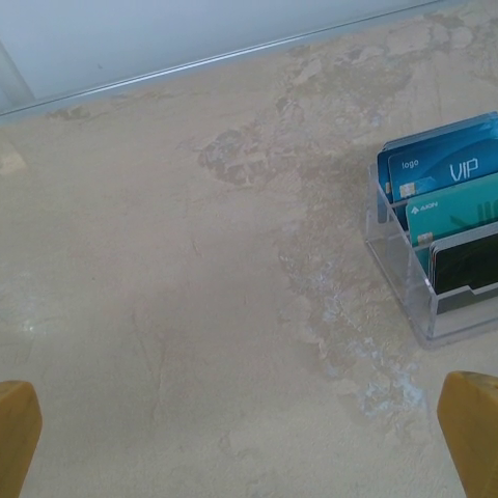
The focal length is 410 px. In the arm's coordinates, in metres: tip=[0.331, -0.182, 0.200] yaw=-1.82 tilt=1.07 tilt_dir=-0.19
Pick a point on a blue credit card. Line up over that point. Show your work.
Blue credit card: at (448, 165)
Spot straight below the gripper: (263, 477)
Error right in the picture ~ 0.137 m
Error up in the picture ~ 0.181 m
Picture right, in the arm's axes = (cos(yaw), sin(yaw)) = (cos(-1.82), sin(-1.82)) = (-0.247, -0.969)
Picture up, in the arm's axes = (-sin(yaw), cos(yaw)) = (0.969, -0.247)
Move = error right * picture right + error up * picture up = 0.137 * (-0.247, -0.969) + 0.181 * (0.969, -0.247) = (0.142, -0.177) m
New position = tip + move = (0.331, -0.182) + (0.142, -0.177) = (0.473, -0.359) m
Distance to move = sqrt(0.142**2 + (-0.177)**2) = 0.227 m
Already lined up (within 0.02 m)? 0.227 >= 0.02, so no
